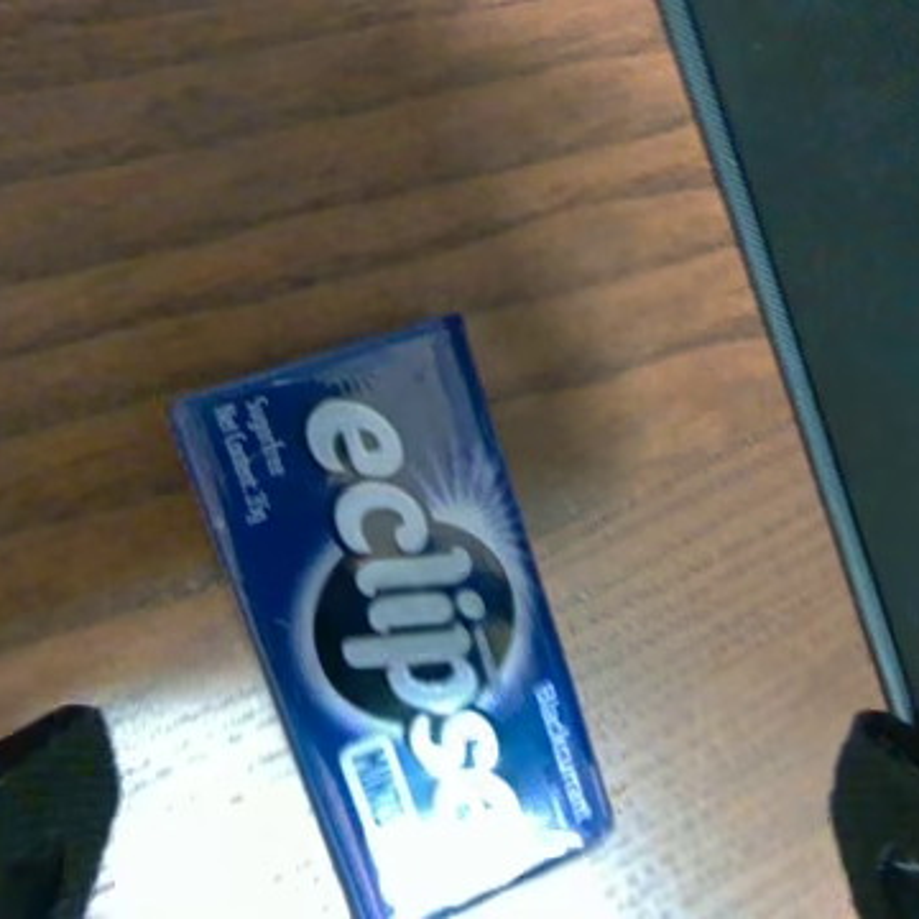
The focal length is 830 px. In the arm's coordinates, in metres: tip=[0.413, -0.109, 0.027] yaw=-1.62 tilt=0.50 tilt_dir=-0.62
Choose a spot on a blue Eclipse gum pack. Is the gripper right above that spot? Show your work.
Blue Eclipse gum pack: at (389, 601)
Where the gripper would land: (433, 717)
Error right in the image ≈ -0.006 m
Error up in the image ≈ 0.016 m
Image right, in the arm's axes = (cos(yaw), sin(yaw)) = (cos(-1.62), sin(-1.62)) = (-0.049, -0.999)
Image up, in the arm's axes = (-sin(yaw), cos(yaw)) = (0.999, -0.049)
Move = error right · image right + error up · image up = -0.006 · (-0.049, -0.999) + 0.016 · (0.999, -0.049) = (0.016, 0.005) m
Target = tip + move = (0.413, -0.109) + (0.016, 0.005) = (0.429, -0.104) m
Length of the move = √(0.016² + 0.005²) = 0.017 m
Lined up (within 0.02 m)? 0.017 < 0.02, so yes
